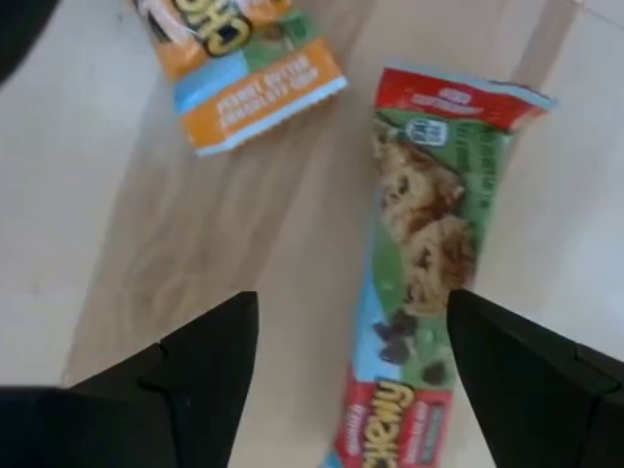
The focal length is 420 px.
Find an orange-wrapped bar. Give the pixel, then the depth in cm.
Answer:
(245, 59), 10.2 cm

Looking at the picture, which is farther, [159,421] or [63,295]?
[63,295]

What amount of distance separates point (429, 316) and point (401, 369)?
0.018m

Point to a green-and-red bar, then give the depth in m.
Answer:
[427, 260], 0.113 m

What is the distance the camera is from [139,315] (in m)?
0.129

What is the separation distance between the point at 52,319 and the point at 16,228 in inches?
1.14

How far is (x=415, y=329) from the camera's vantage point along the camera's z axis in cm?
11.7

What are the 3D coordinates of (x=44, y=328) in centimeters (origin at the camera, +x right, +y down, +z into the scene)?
(-8.2, 2.9, 12.8)

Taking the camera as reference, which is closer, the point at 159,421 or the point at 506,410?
the point at 159,421

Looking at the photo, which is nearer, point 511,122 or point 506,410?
point 506,410

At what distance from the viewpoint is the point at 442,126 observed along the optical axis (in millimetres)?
109

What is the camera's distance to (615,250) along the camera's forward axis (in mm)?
134

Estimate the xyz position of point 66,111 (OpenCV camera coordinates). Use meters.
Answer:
(-0.067, -0.034, 0.115)

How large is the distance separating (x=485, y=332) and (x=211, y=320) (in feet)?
0.183

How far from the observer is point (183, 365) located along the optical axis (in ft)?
0.219

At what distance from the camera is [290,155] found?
4.79 inches

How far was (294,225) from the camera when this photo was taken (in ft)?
0.414

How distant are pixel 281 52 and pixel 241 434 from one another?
0.119m

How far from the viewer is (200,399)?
0.069 meters
